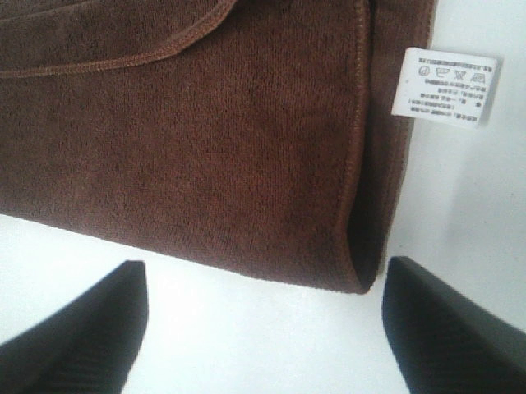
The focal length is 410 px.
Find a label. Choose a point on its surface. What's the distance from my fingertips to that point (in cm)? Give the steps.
Where the fingertips would meet: at (263, 289), depth ≈ 12.0 cm
Label: at (442, 85), depth ≈ 11.0 cm
Forward = object depth − fingertip depth = 11.0 − 12.0 = -1.0 cm
Right of the fingertips ≈ 4.7 cm
Down from the fingertips ≈ -5.7 cm
Total distance = √(forward² + right² + down²) = √((-1.0)² + 4.7² + (-5.7)²) = 7.5 cm
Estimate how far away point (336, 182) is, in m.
0.135
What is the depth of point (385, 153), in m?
0.128
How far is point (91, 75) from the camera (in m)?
0.179
